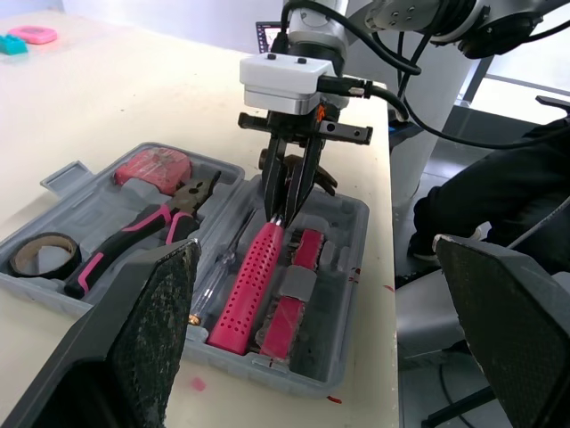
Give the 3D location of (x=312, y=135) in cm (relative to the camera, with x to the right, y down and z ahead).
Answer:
(1.8, -5.7, 25.5)

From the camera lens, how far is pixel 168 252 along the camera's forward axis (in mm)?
82

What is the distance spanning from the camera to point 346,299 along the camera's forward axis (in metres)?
0.242

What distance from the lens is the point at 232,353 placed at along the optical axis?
199 mm

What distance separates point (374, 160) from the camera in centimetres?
44.8

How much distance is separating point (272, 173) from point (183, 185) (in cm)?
9.9

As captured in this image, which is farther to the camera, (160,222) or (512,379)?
(160,222)

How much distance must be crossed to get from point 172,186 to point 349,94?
0.182 metres

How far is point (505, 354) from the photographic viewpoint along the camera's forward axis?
0.238 feet

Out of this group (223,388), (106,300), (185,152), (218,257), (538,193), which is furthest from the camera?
(538,193)

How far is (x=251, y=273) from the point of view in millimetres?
240

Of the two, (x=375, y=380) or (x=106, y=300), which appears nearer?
(x=106, y=300)

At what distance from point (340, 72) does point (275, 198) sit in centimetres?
11.5

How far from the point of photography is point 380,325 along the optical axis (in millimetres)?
253

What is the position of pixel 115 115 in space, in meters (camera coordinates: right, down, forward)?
(-0.216, -0.122, 0.437)

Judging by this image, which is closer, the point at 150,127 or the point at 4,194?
the point at 4,194

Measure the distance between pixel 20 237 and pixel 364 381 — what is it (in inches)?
9.90

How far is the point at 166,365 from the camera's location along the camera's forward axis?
7.5 centimetres

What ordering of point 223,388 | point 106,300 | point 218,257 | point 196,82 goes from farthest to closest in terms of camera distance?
point 196,82, point 218,257, point 223,388, point 106,300

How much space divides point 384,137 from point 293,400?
1.291 ft

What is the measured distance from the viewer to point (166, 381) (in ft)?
0.245

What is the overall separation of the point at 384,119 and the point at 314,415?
1.530 feet

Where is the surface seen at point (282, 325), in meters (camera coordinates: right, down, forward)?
(-0.003, 0.070, 0.219)
